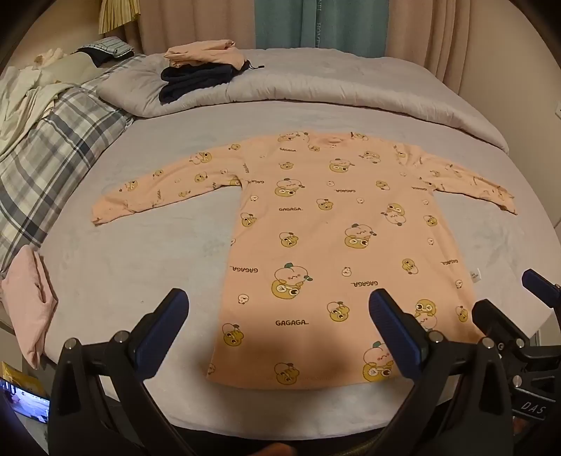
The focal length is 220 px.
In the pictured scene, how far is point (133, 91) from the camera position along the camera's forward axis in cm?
51.8

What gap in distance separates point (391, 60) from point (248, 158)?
1220 mm

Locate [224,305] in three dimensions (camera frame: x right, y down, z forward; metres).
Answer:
(-0.065, 0.087, 0.233)

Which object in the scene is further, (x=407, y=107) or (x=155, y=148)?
(x=407, y=107)

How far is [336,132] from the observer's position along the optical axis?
462 millimetres

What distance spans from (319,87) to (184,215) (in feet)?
1.727

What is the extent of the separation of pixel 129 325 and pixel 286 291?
0.217m

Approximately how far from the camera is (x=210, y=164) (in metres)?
0.395

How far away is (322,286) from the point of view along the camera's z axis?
0.799ft

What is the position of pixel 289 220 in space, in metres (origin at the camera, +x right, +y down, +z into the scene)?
(0.011, -0.014, 0.305)

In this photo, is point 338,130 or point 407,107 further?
point 407,107

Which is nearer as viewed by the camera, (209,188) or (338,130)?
(209,188)

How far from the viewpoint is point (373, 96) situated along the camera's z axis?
522mm

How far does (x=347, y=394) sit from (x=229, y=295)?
177 mm

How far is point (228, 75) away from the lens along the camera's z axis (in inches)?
21.34

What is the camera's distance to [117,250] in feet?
0.922

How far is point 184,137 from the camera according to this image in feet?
1.555

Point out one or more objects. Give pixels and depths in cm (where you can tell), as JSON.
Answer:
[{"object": "plaid blanket", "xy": [53, 140]}, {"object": "small peach long-sleeved shirt", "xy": [333, 246], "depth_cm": 27.6}, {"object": "grey bed sheet", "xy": [140, 253], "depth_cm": 28.0}, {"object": "pink folded garment", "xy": [32, 309]}, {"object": "folded grey duvet", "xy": [316, 88], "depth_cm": 53.7}]
